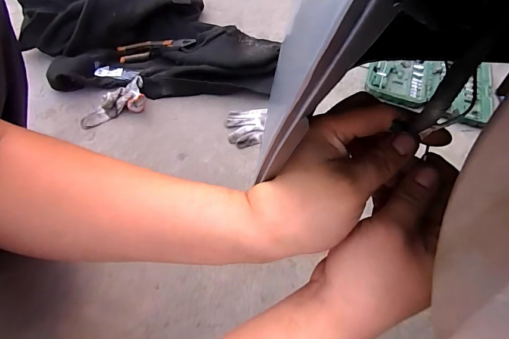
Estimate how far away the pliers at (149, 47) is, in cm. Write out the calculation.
Opposite edges: (119, 56), (195, 41)
True span across the view ~ 20.7 cm
Span in the image = sqrt((195 - 119)**2 + (56 - 41)**2) = 77 px
Focal length ~ 350 px
Distance from the camera = focal length * true span / span in the image = 350 * 20.7 / 77 = 94.1 cm
